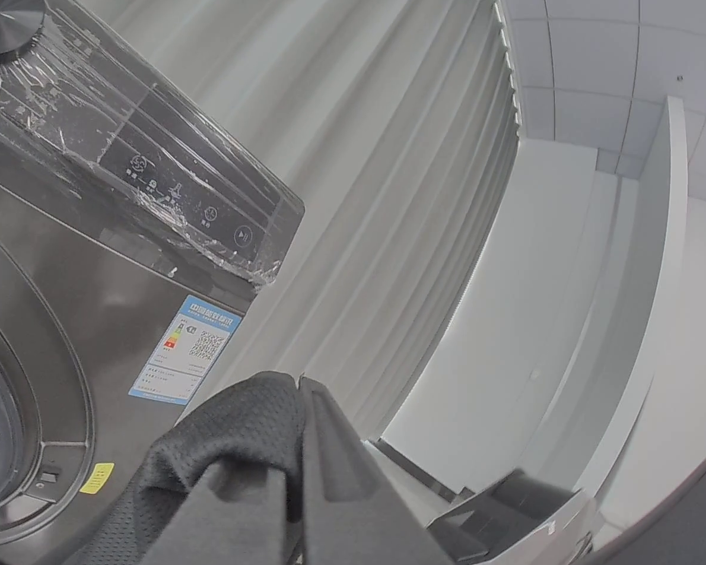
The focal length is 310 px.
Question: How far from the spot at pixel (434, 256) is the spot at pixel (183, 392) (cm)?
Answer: 157.0 centimeters

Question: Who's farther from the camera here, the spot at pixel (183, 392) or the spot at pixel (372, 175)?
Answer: The spot at pixel (372, 175)

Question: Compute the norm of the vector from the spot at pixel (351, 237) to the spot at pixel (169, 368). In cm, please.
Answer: 86.0 centimeters

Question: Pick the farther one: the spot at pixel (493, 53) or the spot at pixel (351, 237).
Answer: The spot at pixel (493, 53)

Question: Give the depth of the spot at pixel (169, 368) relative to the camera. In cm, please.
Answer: 24.5 centimeters

